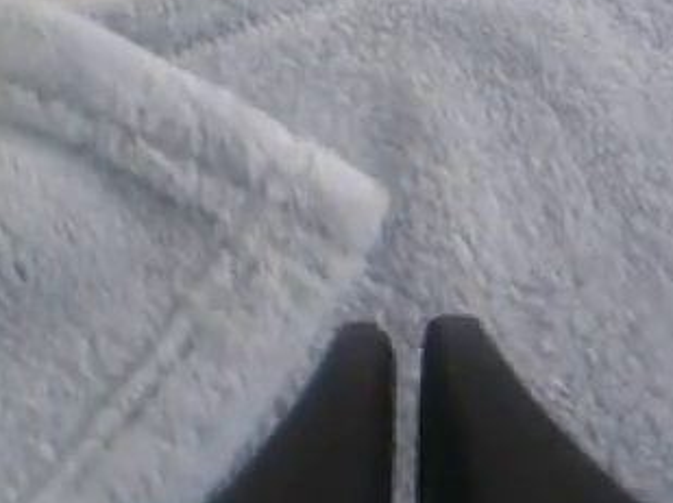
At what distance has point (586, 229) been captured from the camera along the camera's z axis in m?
0.195

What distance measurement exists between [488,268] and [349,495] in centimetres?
11.7

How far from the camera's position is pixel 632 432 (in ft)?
0.568

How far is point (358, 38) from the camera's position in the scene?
0.230 meters

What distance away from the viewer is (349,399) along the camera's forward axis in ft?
0.316

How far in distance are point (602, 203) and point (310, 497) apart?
5.15 inches

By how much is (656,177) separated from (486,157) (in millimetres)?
33

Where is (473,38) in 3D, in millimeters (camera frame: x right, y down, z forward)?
(29, -46, 225)

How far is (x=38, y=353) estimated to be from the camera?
188 mm

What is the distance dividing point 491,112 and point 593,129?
21 mm

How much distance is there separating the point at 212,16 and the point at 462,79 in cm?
6.0

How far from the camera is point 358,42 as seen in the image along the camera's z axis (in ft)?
0.750

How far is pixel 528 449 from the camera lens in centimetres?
8.7

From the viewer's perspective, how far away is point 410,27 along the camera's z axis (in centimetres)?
22.9

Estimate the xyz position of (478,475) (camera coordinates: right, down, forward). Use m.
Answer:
(0.011, 0.017, 0.083)

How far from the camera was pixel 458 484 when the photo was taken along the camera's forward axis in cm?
8.5

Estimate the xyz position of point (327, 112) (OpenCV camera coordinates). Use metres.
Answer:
(-0.002, -0.029, 0.219)
